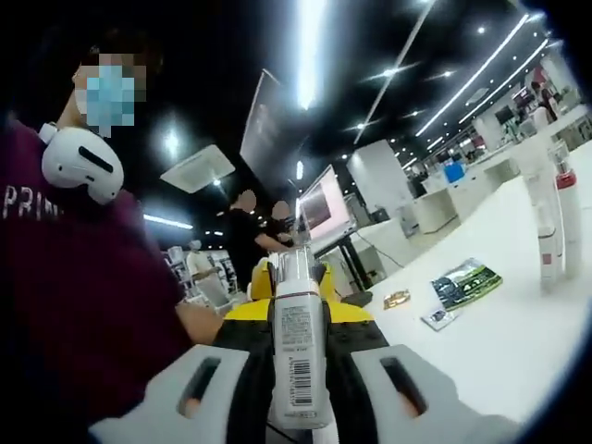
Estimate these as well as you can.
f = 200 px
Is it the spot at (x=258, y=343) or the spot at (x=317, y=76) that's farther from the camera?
It would be the spot at (x=317, y=76).
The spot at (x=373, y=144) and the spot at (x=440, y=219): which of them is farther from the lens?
The more distant is the spot at (x=373, y=144).
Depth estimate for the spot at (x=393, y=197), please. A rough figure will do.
The depth is 14 ft.
